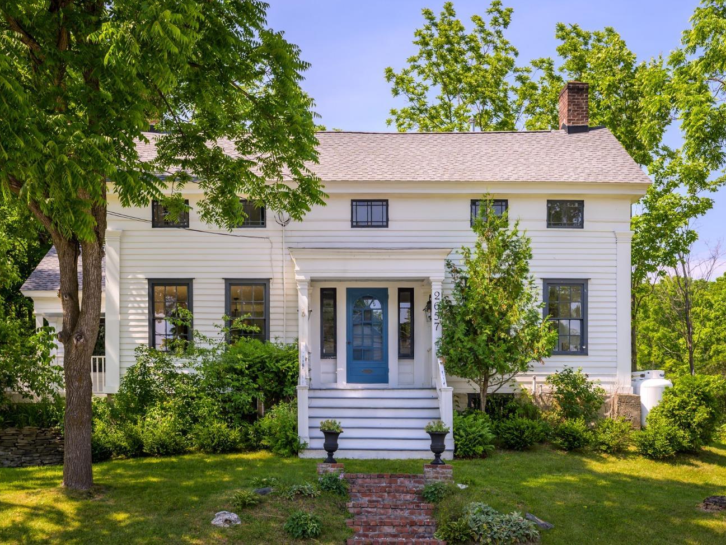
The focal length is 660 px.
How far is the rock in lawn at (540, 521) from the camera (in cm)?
925.8
